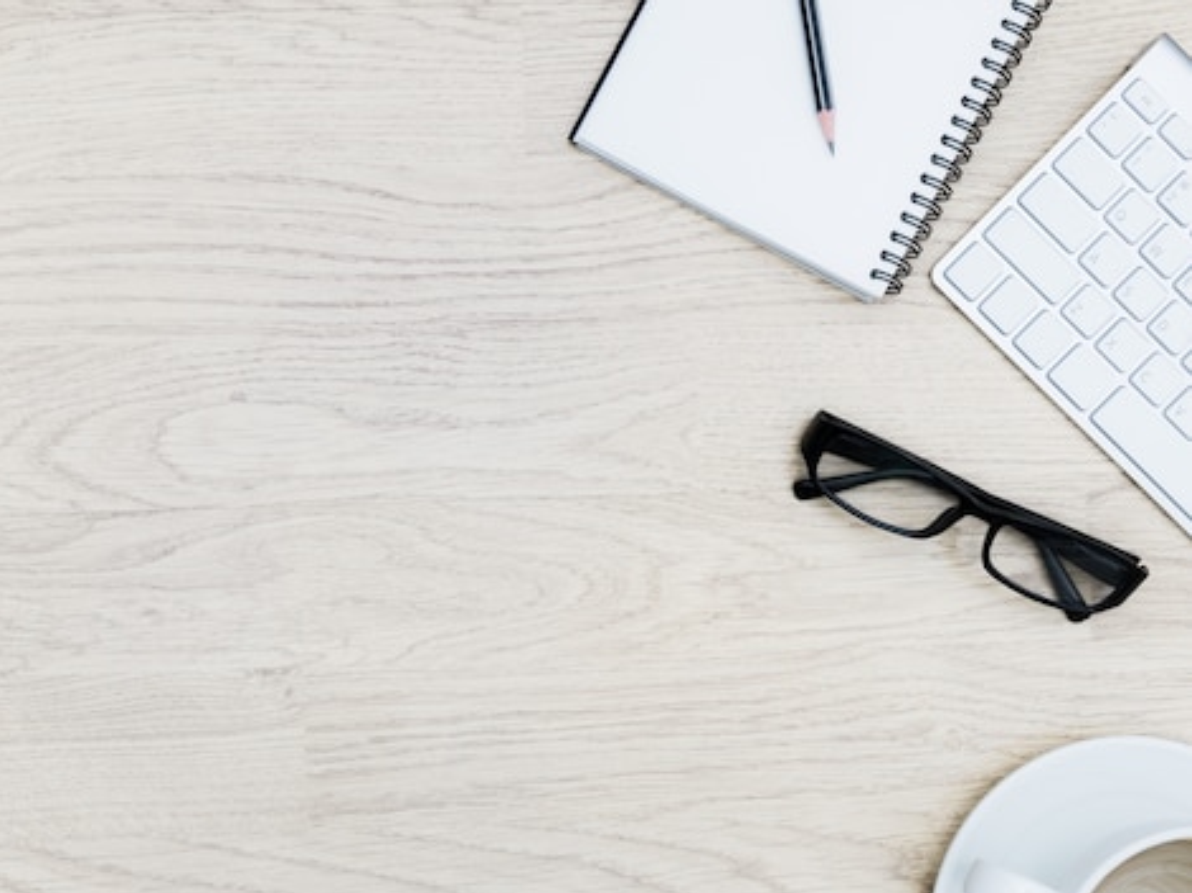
viewer distance to the eyeglasses lens at (x=883, y=493)	943 mm.
the black eyeglasses camera distance	937 mm.
the spot at (x=713, y=567) depth	940 mm.
depth at the spot at (x=92, y=549)	934 mm.
the spot at (x=886, y=219) distance to camera	936 mm.
depth reading for the spot at (x=467, y=386)	942 mm.
the eyeglasses lens at (x=883, y=493) ↔ the black eyeglasses at (x=952, y=501) distance	25 mm.
